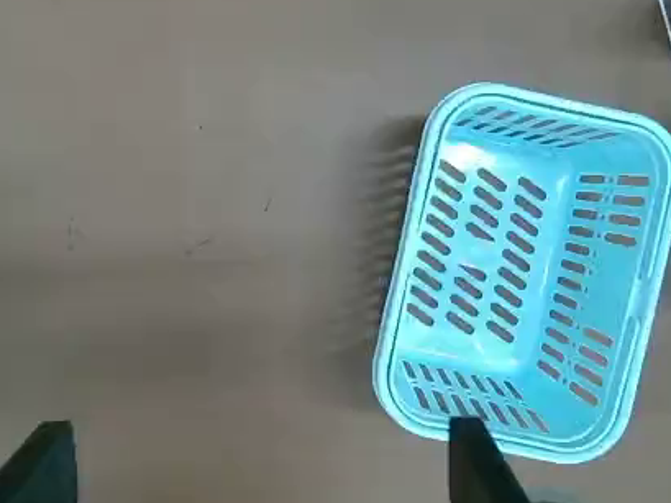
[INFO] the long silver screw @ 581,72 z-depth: Not in view
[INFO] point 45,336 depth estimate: 619 millimeters
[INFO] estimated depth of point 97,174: 601 millimeters
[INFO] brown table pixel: 155,181
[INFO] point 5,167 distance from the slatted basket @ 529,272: 523 millimeters
